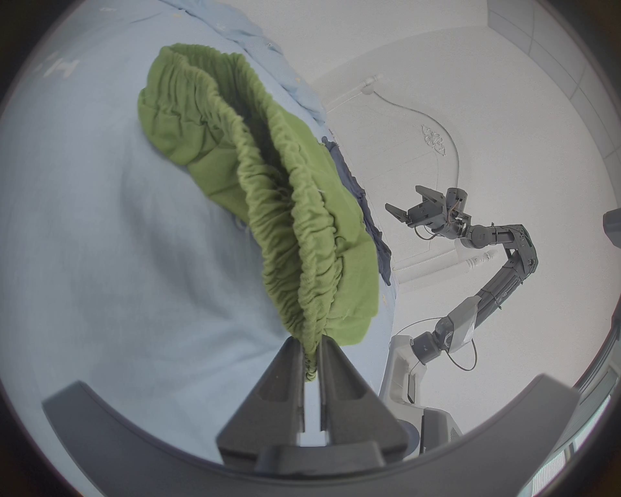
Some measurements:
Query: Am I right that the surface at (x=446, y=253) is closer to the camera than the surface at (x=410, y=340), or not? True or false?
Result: false
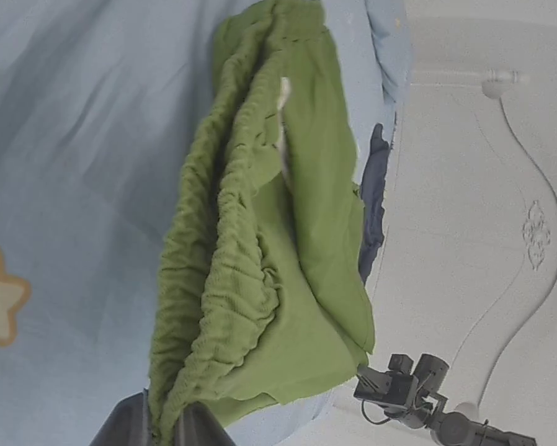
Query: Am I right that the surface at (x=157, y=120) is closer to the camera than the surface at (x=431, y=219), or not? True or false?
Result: true
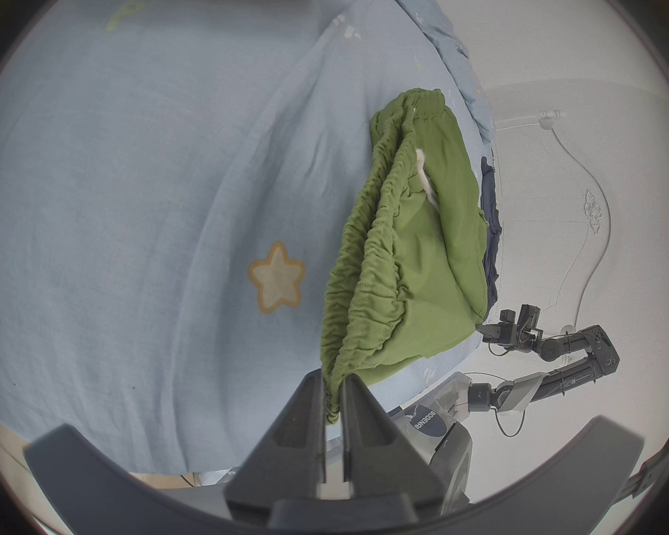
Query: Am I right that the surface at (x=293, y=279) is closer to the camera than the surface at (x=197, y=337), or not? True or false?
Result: false
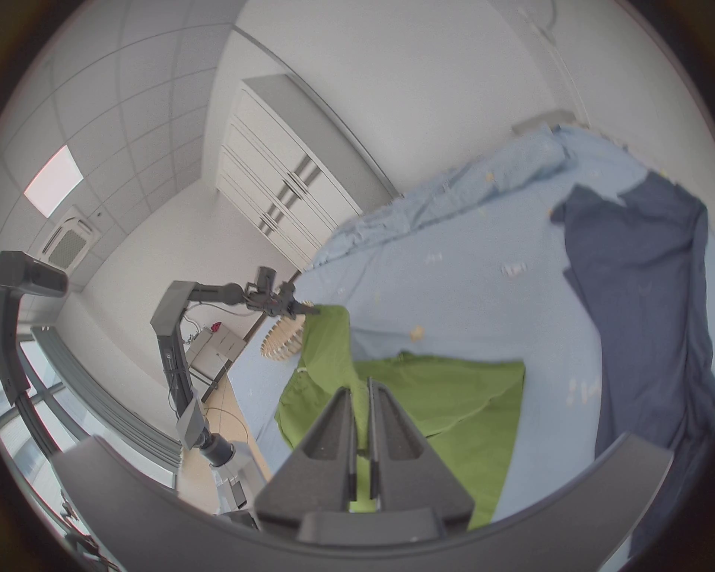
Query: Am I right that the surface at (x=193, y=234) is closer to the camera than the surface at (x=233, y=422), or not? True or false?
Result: false
